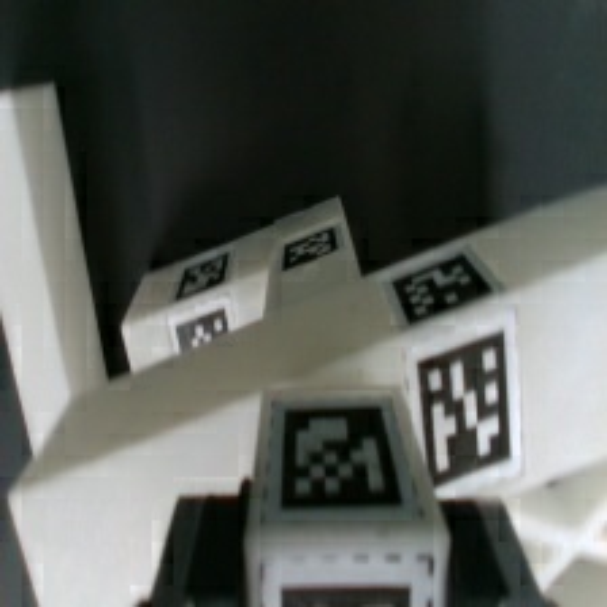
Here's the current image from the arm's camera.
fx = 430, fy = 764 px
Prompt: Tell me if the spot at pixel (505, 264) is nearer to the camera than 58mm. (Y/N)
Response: N

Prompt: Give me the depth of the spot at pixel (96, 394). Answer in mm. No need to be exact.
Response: 122

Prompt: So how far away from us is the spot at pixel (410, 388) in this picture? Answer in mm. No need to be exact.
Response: 98

